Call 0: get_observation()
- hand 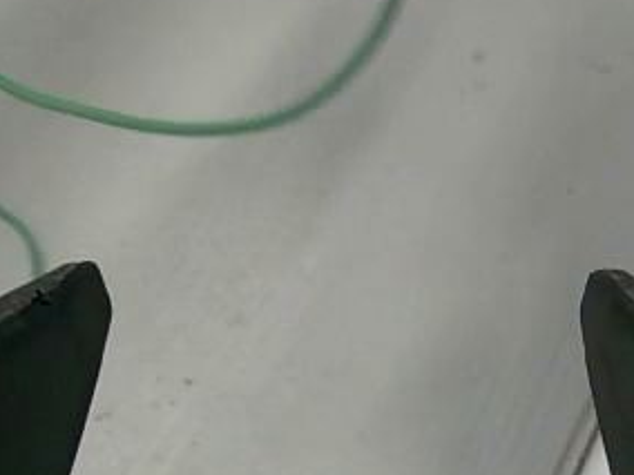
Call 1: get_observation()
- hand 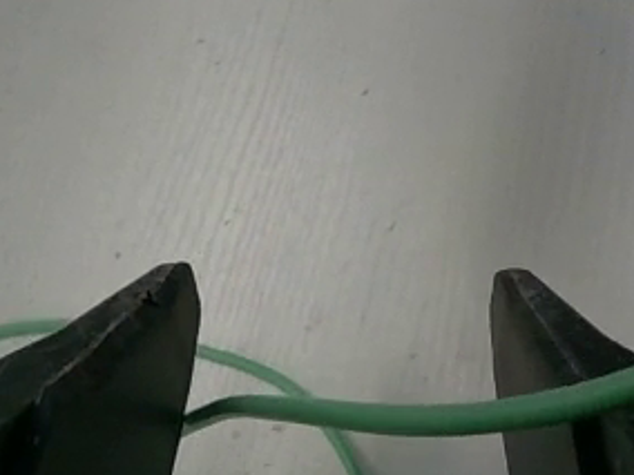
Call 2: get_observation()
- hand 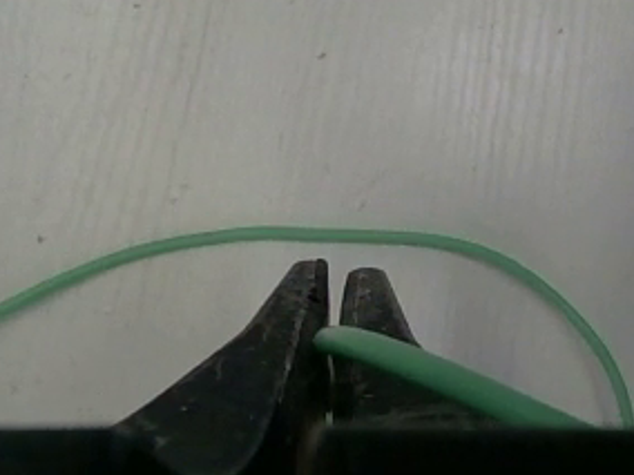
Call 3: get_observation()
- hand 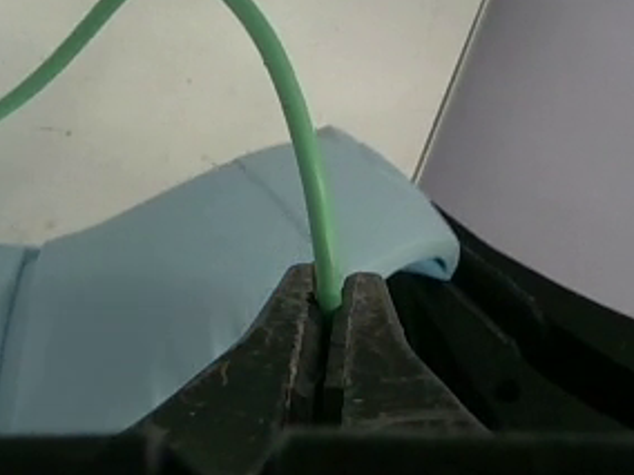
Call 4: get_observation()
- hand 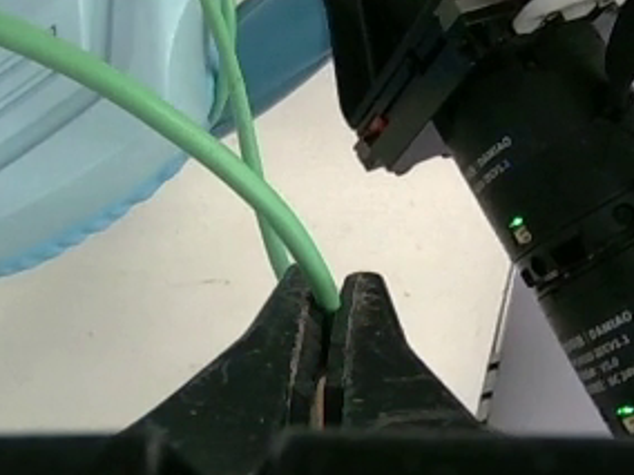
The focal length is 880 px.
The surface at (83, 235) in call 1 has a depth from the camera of 0.27 m.
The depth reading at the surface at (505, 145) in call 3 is 0.71 m.
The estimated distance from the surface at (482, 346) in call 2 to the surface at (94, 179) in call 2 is 0.11 m.
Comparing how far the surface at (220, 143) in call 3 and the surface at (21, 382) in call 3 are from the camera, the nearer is the surface at (21, 382) in call 3.
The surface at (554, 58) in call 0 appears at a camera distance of 0.38 m.
